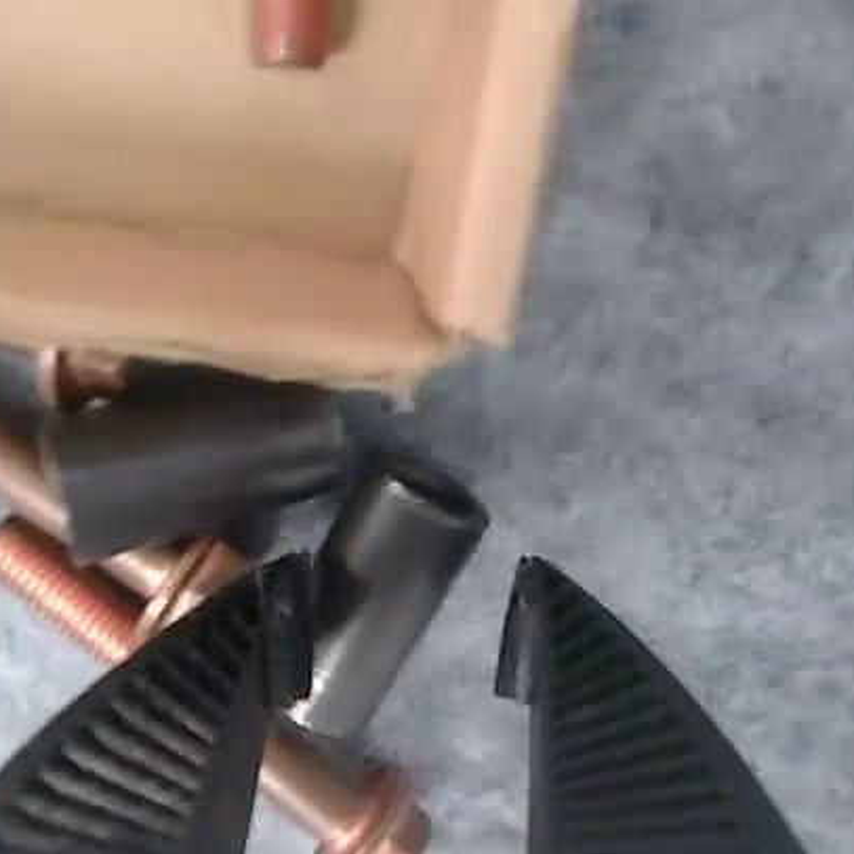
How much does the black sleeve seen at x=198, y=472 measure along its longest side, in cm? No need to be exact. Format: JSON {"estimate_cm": 3}
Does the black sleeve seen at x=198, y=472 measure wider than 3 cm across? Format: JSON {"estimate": false}
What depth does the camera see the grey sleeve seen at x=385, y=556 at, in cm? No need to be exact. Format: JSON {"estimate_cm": 12}
